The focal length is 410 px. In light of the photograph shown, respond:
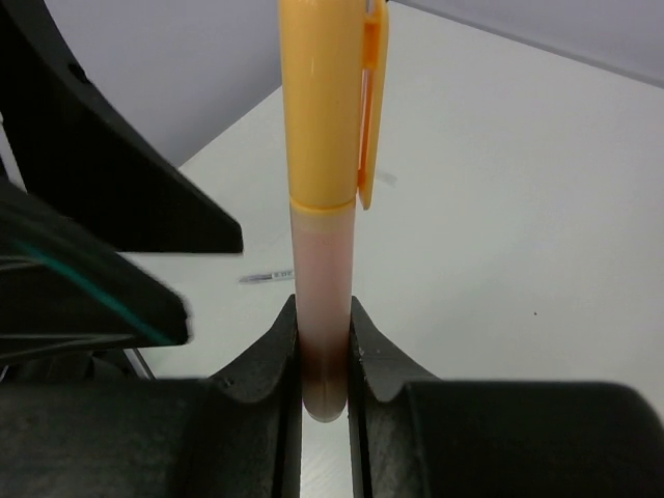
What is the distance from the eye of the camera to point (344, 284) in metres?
0.095

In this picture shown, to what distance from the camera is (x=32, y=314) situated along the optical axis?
0.089 meters

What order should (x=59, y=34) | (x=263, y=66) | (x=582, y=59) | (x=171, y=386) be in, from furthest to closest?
(x=263, y=66), (x=582, y=59), (x=59, y=34), (x=171, y=386)

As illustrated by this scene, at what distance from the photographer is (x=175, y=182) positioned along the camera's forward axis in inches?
5.42

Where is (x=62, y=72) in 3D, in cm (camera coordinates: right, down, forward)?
(-8.5, -5.7, 12.8)

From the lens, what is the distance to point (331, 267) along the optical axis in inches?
3.50

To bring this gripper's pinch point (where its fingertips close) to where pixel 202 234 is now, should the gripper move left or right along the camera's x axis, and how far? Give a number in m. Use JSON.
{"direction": "left", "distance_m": 0.044}

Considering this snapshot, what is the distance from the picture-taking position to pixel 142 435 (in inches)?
1.25

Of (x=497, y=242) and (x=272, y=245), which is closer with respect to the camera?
(x=497, y=242)

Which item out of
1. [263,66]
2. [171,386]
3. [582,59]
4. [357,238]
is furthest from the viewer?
[263,66]

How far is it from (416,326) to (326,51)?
15.72 inches

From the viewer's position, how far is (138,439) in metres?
0.032

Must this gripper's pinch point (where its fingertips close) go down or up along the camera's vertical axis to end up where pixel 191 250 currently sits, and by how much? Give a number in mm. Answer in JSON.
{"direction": "up", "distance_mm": 21}

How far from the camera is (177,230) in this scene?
0.145m

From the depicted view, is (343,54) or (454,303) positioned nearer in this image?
(343,54)

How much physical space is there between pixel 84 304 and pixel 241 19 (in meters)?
0.693

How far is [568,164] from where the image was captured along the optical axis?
0.489 m

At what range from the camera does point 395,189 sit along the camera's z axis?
20.94 inches

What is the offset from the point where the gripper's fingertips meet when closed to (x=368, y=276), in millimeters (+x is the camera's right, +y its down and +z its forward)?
(48, 10, 329)

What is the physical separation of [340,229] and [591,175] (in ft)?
1.650

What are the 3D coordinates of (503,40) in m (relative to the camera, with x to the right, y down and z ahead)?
(0.270, -0.325, 0.625)

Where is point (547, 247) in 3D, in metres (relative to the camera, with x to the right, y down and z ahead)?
(0.239, -0.003, 0.443)

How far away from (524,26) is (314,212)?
69.2 centimetres

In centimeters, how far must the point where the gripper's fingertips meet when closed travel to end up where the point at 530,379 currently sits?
33.8

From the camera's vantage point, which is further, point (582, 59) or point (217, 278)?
point (582, 59)

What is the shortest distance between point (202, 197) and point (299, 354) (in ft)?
0.222

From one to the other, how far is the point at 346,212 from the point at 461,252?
1.342 ft
